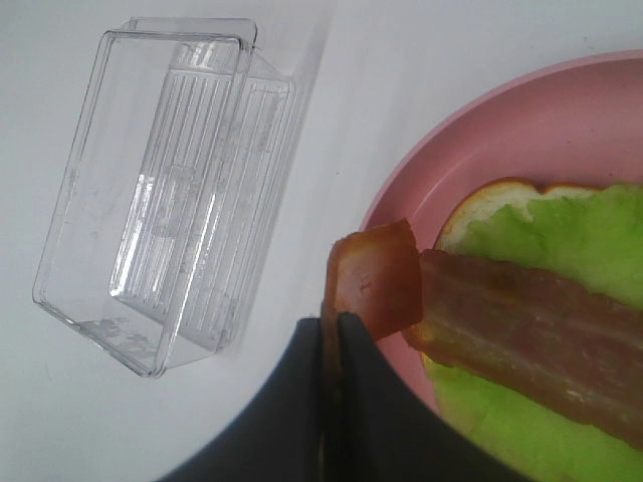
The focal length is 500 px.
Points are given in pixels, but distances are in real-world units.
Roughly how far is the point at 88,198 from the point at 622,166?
31.4cm

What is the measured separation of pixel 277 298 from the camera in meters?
0.283

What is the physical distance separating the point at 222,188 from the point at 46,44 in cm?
28.3

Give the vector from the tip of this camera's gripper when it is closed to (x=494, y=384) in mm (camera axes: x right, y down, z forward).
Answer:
(64, 29, 68)

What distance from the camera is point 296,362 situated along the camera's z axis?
94mm

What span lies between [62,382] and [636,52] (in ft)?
1.338

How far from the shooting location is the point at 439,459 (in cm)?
6.5

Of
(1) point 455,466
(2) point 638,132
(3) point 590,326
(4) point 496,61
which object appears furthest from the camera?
(4) point 496,61

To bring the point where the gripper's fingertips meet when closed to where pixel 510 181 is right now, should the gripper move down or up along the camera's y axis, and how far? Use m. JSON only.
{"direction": "up", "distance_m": 0.048}

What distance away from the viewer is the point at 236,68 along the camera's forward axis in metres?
0.254

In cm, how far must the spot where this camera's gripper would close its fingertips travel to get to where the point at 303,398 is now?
3.8

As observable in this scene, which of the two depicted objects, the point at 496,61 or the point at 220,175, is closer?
the point at 496,61

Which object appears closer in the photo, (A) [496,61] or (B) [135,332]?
(A) [496,61]

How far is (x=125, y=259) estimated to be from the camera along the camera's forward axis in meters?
0.358

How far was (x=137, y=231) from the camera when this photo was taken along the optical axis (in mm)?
355

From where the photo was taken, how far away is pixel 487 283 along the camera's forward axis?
19.1 cm

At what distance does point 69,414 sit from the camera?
1.217 ft

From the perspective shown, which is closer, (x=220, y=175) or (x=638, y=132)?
(x=638, y=132)

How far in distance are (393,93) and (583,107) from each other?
9.4cm

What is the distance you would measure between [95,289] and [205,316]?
108 mm

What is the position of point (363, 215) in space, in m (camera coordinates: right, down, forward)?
(0.022, -0.004, 0.262)

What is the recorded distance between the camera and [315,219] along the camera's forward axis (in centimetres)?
27.7

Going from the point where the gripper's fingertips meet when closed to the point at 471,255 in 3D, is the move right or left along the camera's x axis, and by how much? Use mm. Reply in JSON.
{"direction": "right", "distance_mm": 59}

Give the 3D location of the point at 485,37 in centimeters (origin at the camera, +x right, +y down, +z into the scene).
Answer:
(7.8, -8.8, 24.2)

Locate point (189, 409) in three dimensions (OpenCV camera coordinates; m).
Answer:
(-0.080, 0.114, 0.308)

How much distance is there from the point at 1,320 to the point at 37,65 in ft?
0.766

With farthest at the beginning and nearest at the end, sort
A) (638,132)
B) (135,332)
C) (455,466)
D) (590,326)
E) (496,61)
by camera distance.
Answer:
(135,332) → (496,61) → (638,132) → (590,326) → (455,466)
